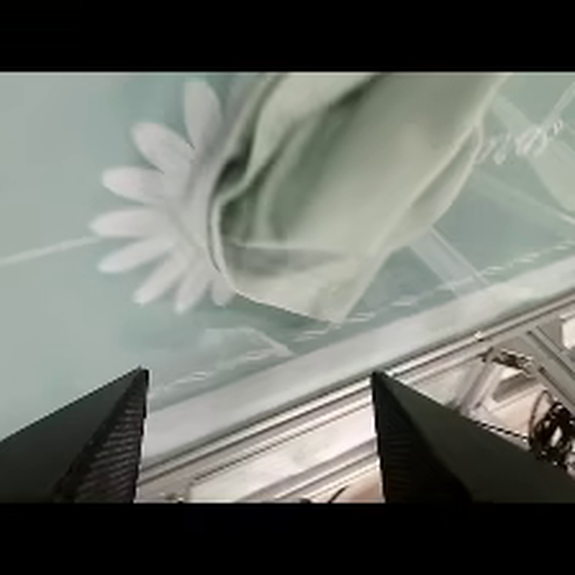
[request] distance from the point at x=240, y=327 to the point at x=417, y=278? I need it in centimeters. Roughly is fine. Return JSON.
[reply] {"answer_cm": 12}
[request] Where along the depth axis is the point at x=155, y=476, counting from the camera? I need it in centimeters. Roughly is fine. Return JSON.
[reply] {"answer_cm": 38}
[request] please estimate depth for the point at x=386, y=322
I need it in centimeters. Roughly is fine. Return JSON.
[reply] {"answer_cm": 39}
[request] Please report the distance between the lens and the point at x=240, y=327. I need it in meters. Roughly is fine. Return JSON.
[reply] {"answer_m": 0.32}
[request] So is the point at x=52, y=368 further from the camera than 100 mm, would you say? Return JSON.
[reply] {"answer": true}
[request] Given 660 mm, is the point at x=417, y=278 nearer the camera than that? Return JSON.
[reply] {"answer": true}
